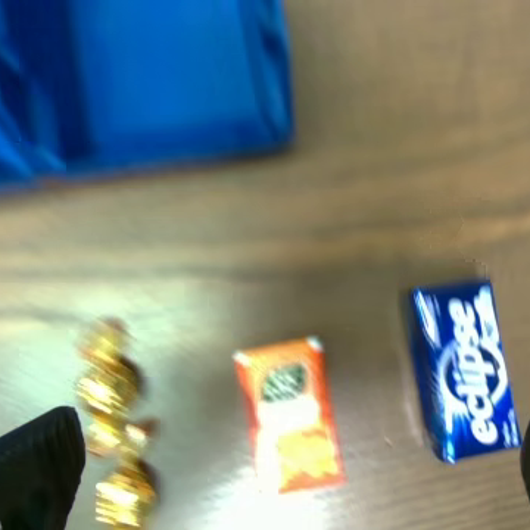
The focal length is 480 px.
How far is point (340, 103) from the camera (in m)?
0.247
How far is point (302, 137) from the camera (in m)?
0.242
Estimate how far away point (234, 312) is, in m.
0.229
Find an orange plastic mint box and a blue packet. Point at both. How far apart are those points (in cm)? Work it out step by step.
Orange plastic mint box: at (280, 368), depth ≈ 21.1 cm
Blue packet: at (467, 404), depth ≈ 21.2 cm
Gap across the image ≈ 8.5 cm
Depth gap = 21.2 - 21.1 = 0.1 cm
Total distance = sqrt(gap across the image^2 + depth gap^2) = sqrt(8.5^2 + 0.1^2) = 8.5 cm
